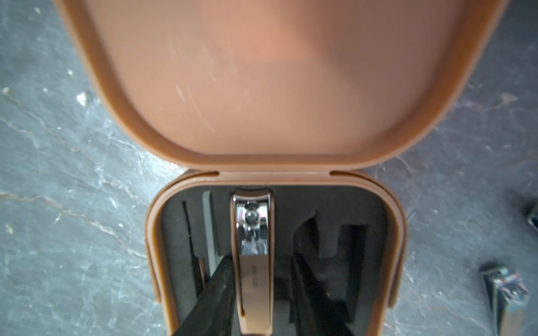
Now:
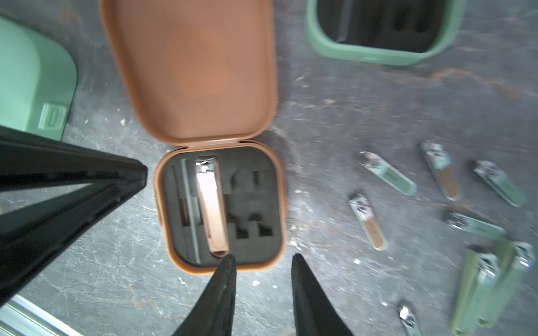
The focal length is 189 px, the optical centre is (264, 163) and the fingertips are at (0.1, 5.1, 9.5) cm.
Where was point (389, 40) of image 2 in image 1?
out of view
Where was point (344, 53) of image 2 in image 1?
out of view
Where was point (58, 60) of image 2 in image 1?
out of view
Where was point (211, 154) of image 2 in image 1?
[264, 187]
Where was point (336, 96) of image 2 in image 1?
[527, 88]
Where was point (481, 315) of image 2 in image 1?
out of view
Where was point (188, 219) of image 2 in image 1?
[208, 288]
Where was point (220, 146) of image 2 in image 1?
[288, 178]
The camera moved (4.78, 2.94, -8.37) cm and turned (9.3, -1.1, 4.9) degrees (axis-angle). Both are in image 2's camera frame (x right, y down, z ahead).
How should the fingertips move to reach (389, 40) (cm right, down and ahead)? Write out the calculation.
Match in image 1: out of view, so can't triangulate
Estimated depth ≈ 14.7 cm
Right of the camera ≈ 9.8 cm
Down from the camera ≈ -9.0 cm
From the fingertips = (right, down, depth) − fingertips = (9.8, -9.0, 14.7) − (0.1, 5.1, 9.5) = (9.7, -14.1, 5.2) cm
If I closed now, would that point be between the fingertips? no
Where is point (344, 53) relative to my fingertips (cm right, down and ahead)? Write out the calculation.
Match in image 1: out of view, so can't triangulate
Estimated depth ≈ 14.9 cm
Right of the camera ≈ 6.3 cm
Down from the camera ≈ -8.1 cm
From the fingertips = (right, down, depth) − fingertips = (6.3, -8.1, 14.9) − (0.1, 5.1, 9.5) = (6.2, -13.2, 5.4) cm
If I closed now, would that point be between the fingertips? no
